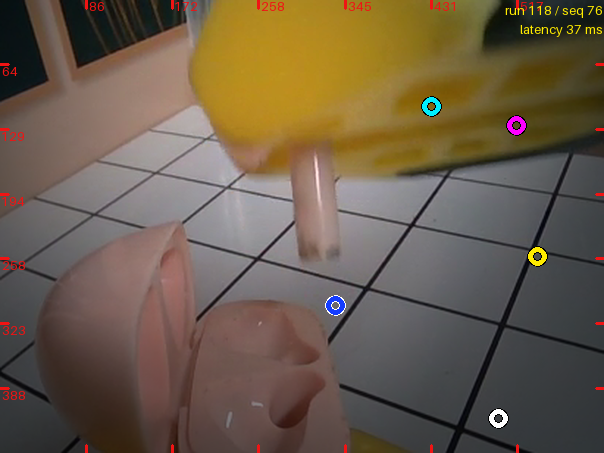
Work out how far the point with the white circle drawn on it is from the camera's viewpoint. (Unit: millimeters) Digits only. 345
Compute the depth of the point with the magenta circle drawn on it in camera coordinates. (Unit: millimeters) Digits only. 98
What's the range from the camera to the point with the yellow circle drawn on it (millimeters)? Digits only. 480
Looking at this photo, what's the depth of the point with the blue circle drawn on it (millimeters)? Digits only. 441
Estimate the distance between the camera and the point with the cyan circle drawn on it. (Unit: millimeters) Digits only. 77
